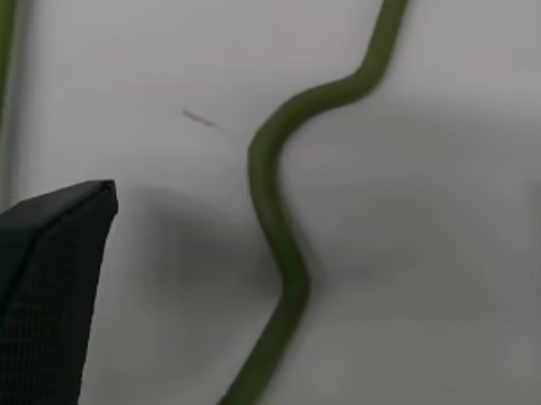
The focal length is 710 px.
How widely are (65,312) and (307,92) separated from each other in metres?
0.054

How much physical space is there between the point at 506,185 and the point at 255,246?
4.2 centimetres

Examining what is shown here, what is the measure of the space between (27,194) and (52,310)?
0.041m

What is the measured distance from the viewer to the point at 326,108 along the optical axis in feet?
0.381

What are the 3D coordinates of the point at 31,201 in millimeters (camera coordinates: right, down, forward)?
(-29, 0, 87)

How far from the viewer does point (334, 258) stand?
4.43 inches

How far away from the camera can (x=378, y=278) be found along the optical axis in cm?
11.2

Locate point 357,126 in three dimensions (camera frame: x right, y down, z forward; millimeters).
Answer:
(14, -13, 117)

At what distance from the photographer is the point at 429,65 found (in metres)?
0.119

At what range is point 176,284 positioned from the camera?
110mm

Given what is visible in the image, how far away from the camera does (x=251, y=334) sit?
0.109 m

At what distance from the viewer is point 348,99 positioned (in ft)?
0.382

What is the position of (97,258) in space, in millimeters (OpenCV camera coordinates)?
(-22, 7, 94)

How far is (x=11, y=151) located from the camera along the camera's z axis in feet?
0.374

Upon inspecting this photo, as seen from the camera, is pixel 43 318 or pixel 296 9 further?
pixel 296 9

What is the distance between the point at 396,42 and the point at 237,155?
34 mm

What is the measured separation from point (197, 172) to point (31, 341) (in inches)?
1.89

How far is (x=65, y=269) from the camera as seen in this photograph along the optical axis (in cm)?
8.2

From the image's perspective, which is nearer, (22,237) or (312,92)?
(22,237)

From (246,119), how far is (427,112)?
0.030 m
